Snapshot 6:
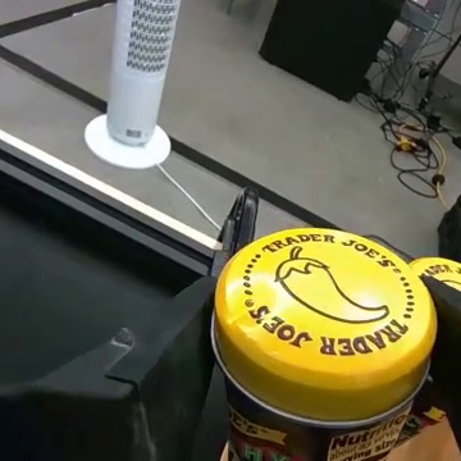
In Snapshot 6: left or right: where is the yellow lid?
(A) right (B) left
(A) right
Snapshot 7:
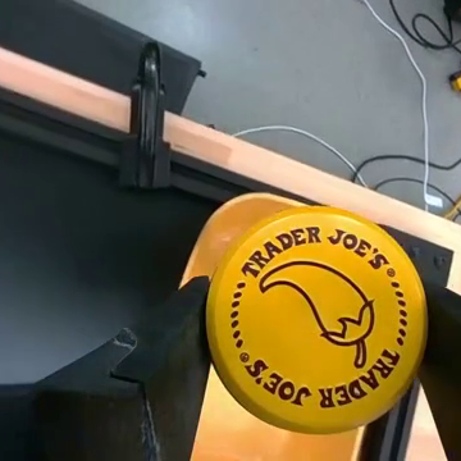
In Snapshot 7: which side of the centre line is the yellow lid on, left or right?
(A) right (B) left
(A) right
